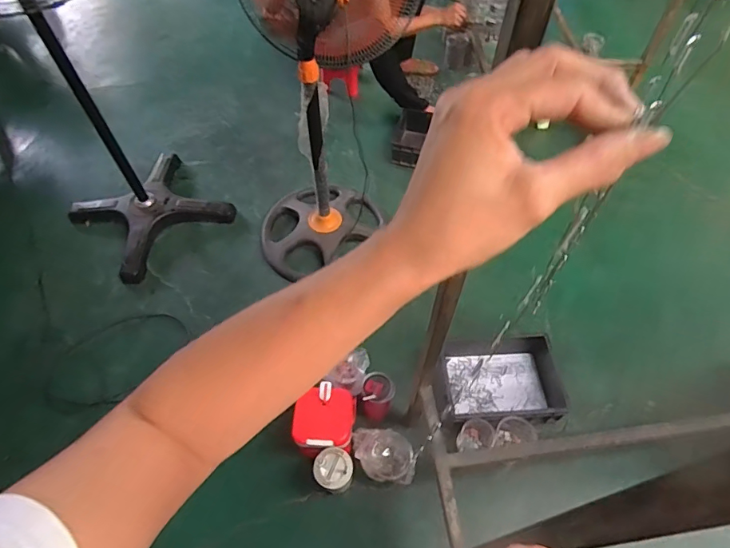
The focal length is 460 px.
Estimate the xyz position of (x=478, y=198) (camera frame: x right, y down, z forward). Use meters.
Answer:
(0.047, -0.031, 0.192)

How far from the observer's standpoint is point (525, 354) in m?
1.474

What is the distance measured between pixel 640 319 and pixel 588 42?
1.520 metres

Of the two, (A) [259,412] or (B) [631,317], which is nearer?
(A) [259,412]

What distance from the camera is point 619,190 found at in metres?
1.979

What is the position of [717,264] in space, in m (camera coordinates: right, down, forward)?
(1.514, -0.043, 1.974)

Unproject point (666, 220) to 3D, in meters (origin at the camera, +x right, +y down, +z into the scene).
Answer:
(1.337, -0.235, 2.038)

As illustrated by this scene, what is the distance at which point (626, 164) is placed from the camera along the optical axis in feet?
0.618

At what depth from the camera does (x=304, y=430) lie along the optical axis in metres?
1.156

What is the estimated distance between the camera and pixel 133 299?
1610 mm

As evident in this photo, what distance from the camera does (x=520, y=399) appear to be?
1397 mm

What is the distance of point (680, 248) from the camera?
2.009 meters

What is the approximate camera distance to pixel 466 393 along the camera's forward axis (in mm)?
1405

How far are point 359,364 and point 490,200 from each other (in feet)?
3.743

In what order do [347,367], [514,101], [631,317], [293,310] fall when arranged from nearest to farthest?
[514,101] → [293,310] → [347,367] → [631,317]

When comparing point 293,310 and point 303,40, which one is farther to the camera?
point 303,40

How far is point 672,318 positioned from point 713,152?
86.9 centimetres

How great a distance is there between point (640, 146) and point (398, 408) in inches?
48.25

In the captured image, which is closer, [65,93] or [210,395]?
[210,395]

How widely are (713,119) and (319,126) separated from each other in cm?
184.3

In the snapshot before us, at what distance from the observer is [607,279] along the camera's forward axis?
1.870m

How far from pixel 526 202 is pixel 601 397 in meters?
1.425

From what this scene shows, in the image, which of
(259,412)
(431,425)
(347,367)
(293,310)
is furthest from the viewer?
(347,367)
